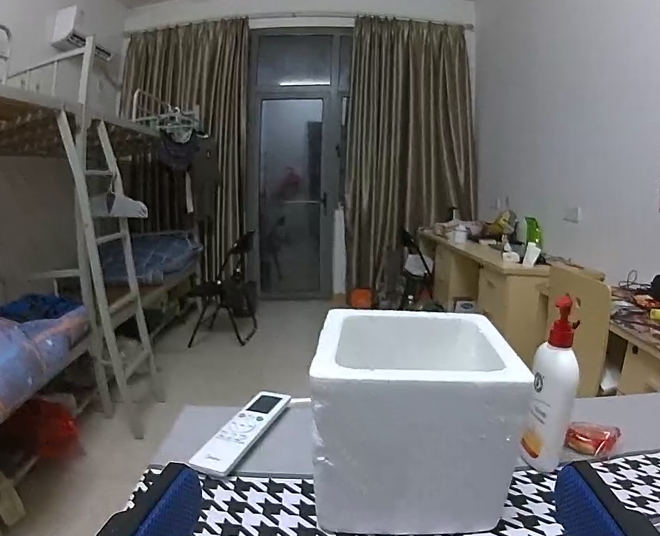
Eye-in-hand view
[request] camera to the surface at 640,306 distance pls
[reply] Seen from the camera, the surface at 640,306 lies at a depth of 45.3 inches.
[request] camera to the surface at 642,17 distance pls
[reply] Seen from the camera, the surface at 642,17 lies at a depth of 53.7 inches.
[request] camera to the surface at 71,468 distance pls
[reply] Seen from the camera, the surface at 71,468 lies at a depth of 57.0 inches.
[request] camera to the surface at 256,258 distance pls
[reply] Seen from the camera, the surface at 256,258 lies at a depth of 161.2 inches.
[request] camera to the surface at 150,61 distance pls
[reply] Seen from the camera, the surface at 150,61 lies at a depth of 141.2 inches.
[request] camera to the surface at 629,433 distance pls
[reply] Seen from the camera, the surface at 629,433 lies at a depth of 17.9 inches.
